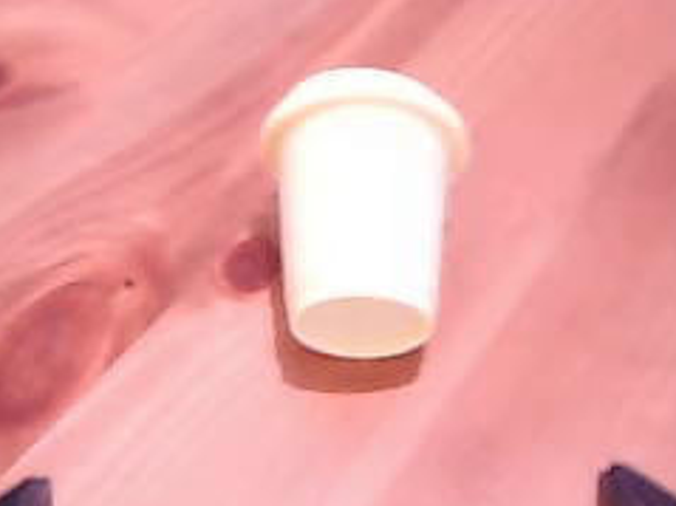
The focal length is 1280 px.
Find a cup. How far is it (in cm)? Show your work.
Pixel: (363, 145)
Edges: (366, 69), (366, 357)
Size in pixels = 357 - 69 = 288 px
Real size ~ 4.9 cm
Depth = focal length * real size / size in pixels = 1280 * 4.9 / 288 = 21.8 cm
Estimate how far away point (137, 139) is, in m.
0.26
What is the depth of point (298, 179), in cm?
22.0
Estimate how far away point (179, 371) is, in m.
0.22
